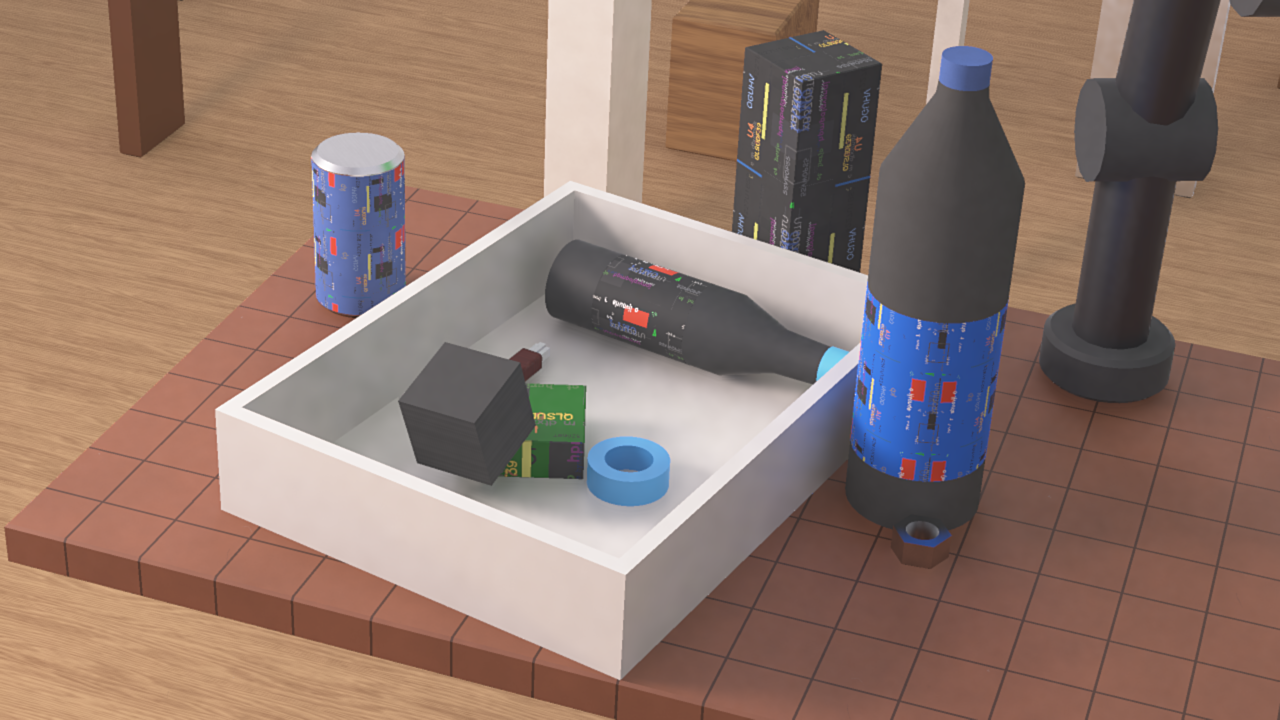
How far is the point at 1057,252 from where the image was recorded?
136.67 inches

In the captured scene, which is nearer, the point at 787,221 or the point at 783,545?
the point at 783,545

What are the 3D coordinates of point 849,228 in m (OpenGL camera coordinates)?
(0.153, 0.096, -1.652)

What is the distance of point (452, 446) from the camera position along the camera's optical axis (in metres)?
1.423

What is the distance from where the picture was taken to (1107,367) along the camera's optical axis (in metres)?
1.585

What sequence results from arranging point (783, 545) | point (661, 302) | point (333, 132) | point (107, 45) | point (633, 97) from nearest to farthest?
point (783, 545) < point (661, 302) < point (633, 97) < point (333, 132) < point (107, 45)

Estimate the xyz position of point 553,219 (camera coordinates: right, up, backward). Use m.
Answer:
(-0.064, 0.104, -1.674)

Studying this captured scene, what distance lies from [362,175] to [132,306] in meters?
1.690

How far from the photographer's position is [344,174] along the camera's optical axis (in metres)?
1.597

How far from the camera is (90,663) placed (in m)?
2.515

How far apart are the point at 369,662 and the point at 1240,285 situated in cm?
155.0

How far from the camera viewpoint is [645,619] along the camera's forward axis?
4.318 feet

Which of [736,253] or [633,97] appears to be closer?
[736,253]

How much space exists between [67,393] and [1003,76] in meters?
1.841

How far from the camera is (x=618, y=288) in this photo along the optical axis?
5.265ft

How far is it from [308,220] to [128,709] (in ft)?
3.820

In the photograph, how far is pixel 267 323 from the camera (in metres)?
1.647
